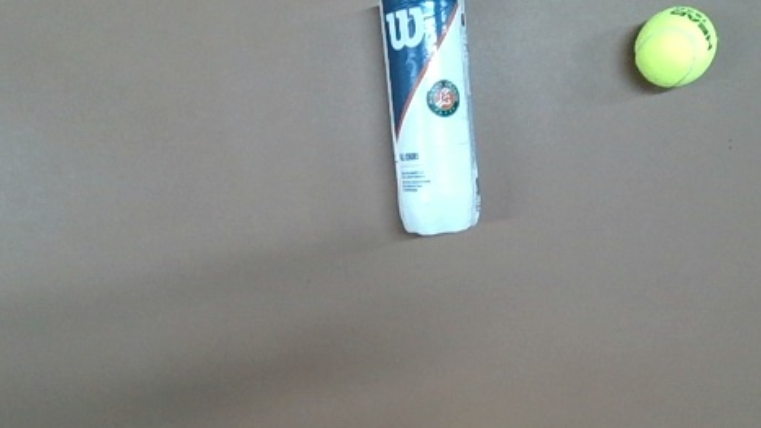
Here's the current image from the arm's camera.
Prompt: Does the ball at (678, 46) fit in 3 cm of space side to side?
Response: No.

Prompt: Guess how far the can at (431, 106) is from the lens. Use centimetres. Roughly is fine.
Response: About 53 cm.

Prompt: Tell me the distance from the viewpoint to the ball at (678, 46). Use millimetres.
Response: About 533 mm.

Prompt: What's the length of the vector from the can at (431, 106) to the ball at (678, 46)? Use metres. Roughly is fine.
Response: About 0.22 m.

